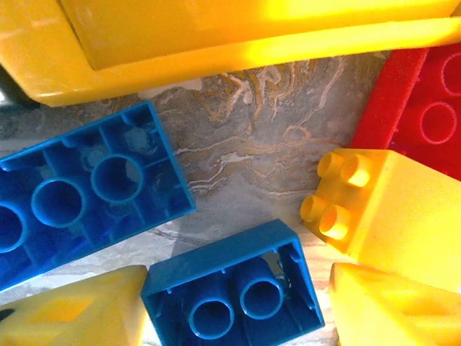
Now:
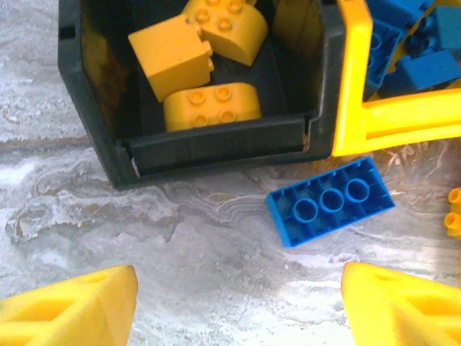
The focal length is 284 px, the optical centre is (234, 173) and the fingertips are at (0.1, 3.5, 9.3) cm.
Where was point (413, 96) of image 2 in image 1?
out of view
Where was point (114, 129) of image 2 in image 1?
out of view
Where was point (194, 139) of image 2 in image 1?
out of view
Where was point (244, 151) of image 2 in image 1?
out of view
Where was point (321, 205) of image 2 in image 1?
[35, 215]
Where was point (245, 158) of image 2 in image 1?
out of view
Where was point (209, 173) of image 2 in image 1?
out of view
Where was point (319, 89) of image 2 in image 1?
out of view
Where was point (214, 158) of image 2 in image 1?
out of view
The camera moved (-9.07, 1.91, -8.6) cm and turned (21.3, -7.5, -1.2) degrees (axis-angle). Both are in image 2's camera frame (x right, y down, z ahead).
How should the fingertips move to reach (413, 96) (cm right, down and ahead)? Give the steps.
Match in image 1: out of view, so can't triangulate
Depth ≈ 14.7 cm
Right of the camera = (x - centre x) × depth / focal length = (413 - 234) × 14.7 / 284 = 9.3 cm
Down from the camera = (y - centre y) × depth / focal length = (96 - 173) × 14.7 / 284 = -4.0 cm
Offset = (right, down, depth) - fingertips = (9.3, -4.0, 14.7) - (0.1, 3.5, 9.3) = (9.2, -7.5, 5.4) cm
Is that point where the fingertips would close? no
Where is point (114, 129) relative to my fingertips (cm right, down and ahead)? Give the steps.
Match in image 1: out of view, so can't triangulate
Depth ≈ 13.7 cm
Right of the camera = (x - centre x) × depth / focal length = (114 - 234) × 13.7 / 284 = -5.8 cm
Down from the camera = (y - centre y) × depth / focal length = (129 - 173) × 13.7 / 284 = -2.1 cm
Offset = (right, down, depth) - fingertips = (-5.8, -2.1, 13.7) - (0.1, 3.5, 9.3) = (-5.9, -5.6, 4.4) cm
Is that point where the fingertips would close? no
